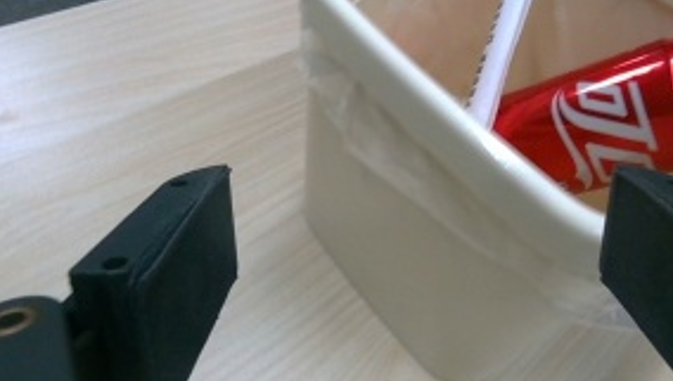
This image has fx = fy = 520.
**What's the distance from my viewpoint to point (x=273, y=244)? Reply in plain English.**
Relative to the camera, point (x=273, y=244) sits at a depth of 11.2 in.

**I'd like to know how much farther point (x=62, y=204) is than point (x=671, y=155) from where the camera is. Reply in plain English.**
The depth gap between point (x=671, y=155) and the farther point (x=62, y=204) is 3.7 in.

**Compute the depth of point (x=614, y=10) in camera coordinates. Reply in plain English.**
By my estimate, point (x=614, y=10) is 9.3 in from the camera.

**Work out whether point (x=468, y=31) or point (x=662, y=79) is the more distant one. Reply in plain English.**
Of the two, point (x=468, y=31) and point (x=662, y=79), the farther is point (x=468, y=31).

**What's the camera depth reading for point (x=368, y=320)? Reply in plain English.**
Point (x=368, y=320) lies at roughly 10.4 in from the camera.

